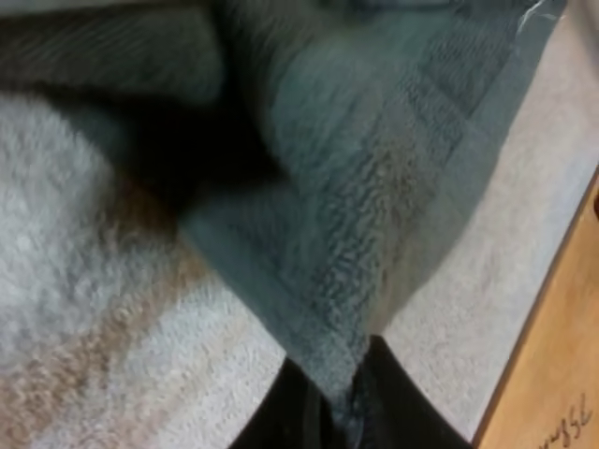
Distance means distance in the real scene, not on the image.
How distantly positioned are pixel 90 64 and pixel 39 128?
0.024 m

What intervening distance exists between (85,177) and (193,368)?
7.0cm

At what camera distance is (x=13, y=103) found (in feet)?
0.522

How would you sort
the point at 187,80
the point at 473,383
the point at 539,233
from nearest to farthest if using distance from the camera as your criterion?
the point at 187,80 → the point at 473,383 → the point at 539,233

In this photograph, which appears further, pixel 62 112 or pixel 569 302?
pixel 569 302

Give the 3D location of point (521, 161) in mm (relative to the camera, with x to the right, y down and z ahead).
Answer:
(123, -43, 336)

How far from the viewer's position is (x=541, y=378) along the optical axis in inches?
12.87

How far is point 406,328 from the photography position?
259 mm

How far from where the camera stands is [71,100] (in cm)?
15.9

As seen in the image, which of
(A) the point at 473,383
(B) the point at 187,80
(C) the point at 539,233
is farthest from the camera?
(C) the point at 539,233

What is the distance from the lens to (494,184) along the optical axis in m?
0.315

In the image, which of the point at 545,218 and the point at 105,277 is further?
the point at 545,218

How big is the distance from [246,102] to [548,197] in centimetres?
23.5

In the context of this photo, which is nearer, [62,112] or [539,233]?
[62,112]

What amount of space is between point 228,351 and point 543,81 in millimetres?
274

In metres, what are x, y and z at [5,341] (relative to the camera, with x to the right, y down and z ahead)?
(-0.082, 0.029, 0.154)

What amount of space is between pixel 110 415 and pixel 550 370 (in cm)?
25.9

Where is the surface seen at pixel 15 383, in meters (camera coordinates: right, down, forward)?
(-0.080, 0.040, 0.155)

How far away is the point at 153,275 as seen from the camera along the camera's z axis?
18.2 centimetres

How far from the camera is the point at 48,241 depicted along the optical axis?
0.535 ft

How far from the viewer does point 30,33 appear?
0.510 feet

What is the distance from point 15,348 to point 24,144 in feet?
0.185

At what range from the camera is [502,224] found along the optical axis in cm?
31.7
